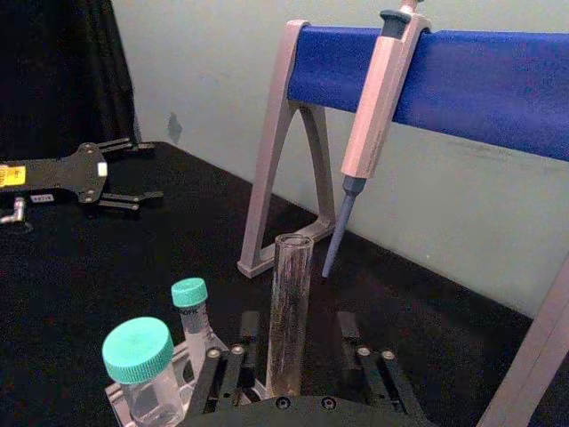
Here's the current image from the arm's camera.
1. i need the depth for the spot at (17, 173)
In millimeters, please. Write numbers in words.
three hundred twenty-eight millimetres
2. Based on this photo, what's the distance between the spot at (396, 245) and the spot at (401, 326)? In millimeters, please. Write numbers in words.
one hundred thirty-three millimetres
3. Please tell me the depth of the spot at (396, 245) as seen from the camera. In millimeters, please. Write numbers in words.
four hundred sixty-two millimetres
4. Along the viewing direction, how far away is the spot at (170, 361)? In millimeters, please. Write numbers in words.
one hundred eighty-nine millimetres
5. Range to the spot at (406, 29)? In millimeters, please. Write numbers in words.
two hundred thirty-five millimetres
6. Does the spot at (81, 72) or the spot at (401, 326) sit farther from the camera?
the spot at (81, 72)
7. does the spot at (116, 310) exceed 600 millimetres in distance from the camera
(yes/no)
no
